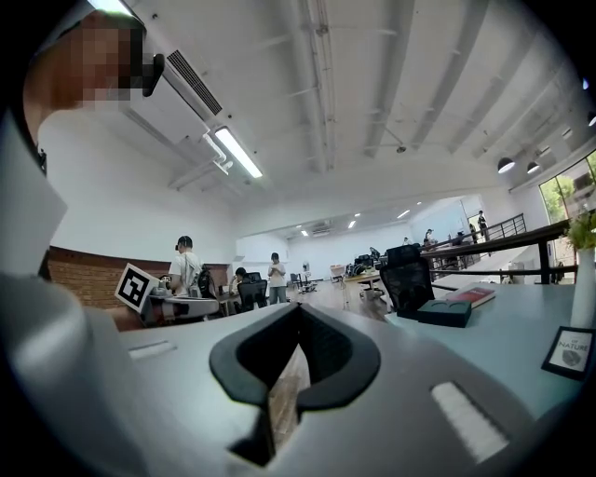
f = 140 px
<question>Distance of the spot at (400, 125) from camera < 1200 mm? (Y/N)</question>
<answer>N</answer>
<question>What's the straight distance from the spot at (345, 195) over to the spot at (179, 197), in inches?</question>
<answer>around 142.9 in</answer>
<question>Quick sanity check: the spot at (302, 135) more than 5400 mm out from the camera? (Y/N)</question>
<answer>N</answer>
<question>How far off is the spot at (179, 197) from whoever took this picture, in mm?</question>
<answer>around 2193 mm</answer>
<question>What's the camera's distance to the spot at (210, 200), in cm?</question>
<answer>around 306.6 cm</answer>
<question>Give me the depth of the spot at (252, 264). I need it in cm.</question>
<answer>around 429.8 cm</answer>
